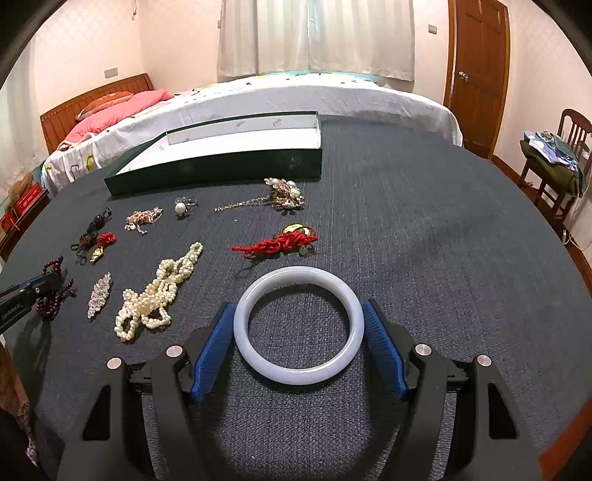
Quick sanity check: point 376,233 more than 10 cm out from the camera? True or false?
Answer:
True
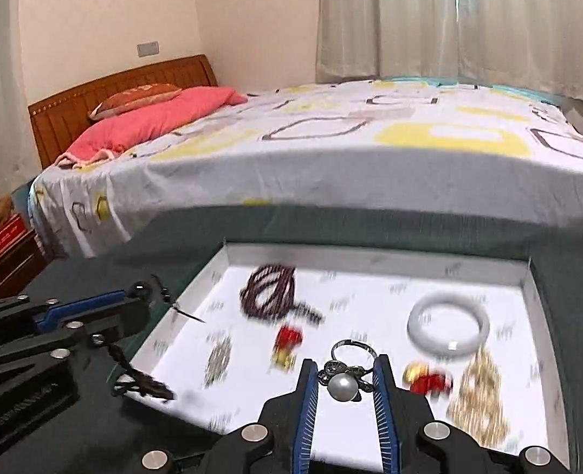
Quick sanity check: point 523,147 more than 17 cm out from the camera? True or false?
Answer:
True
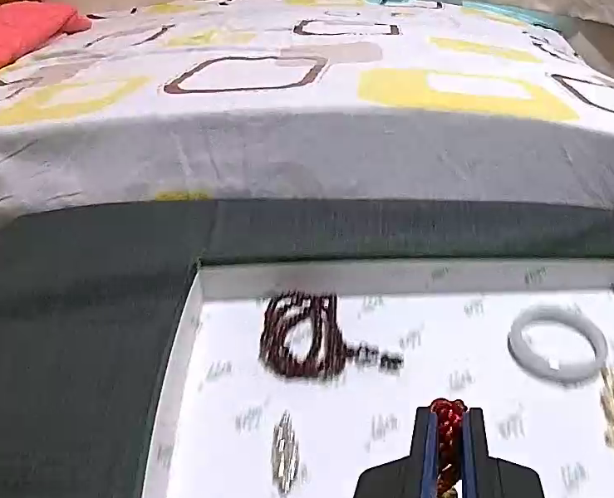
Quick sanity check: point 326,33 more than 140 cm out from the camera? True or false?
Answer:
False
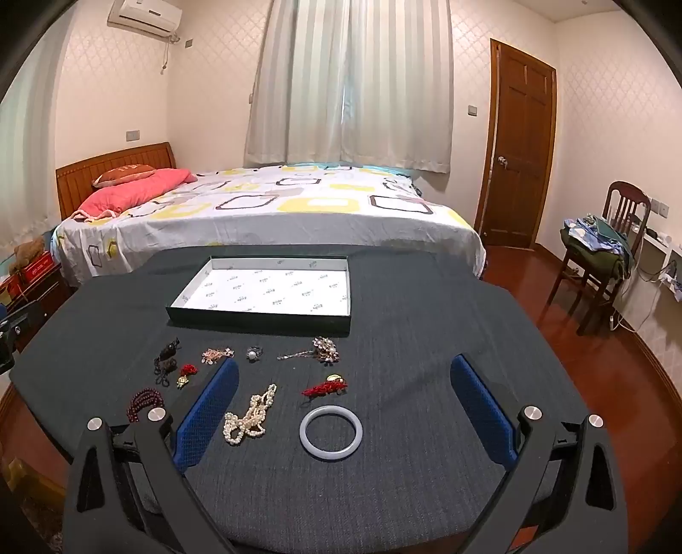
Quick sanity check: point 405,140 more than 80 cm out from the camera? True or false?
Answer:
True
